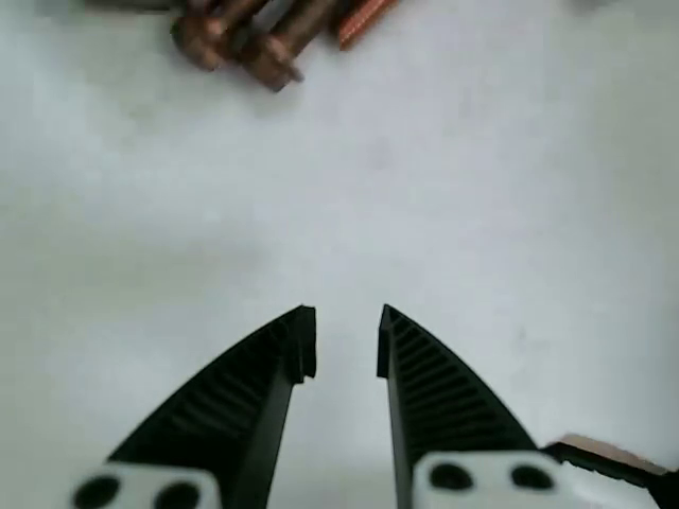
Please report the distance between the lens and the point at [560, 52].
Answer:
The depth is 144 millimeters.
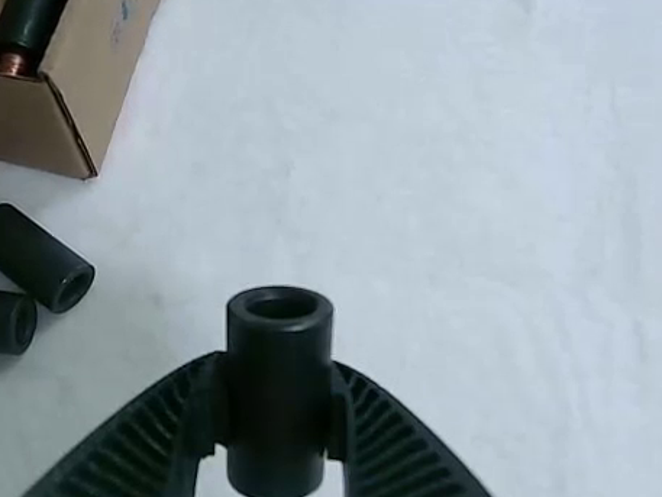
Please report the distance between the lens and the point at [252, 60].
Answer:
The depth is 240 millimeters.
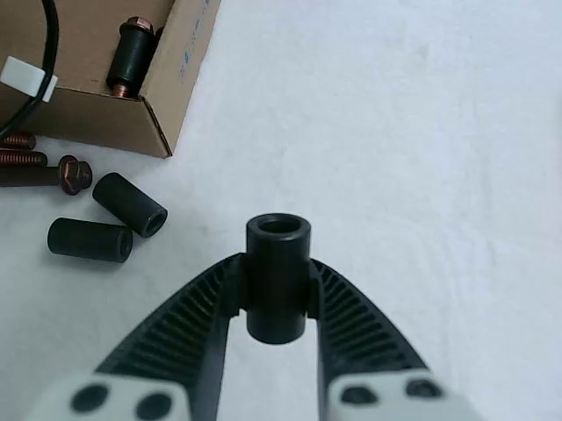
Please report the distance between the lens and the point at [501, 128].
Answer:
The depth is 236 millimeters.
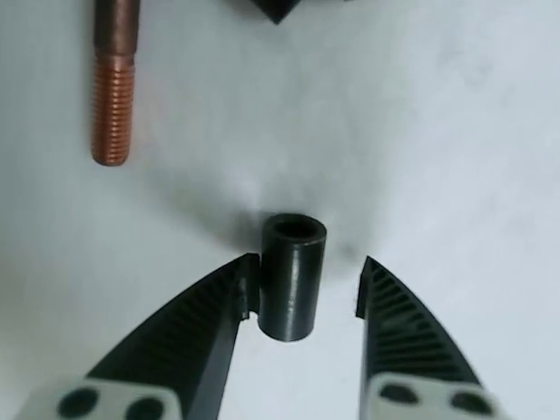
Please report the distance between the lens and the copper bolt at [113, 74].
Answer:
The depth is 99 millimeters.
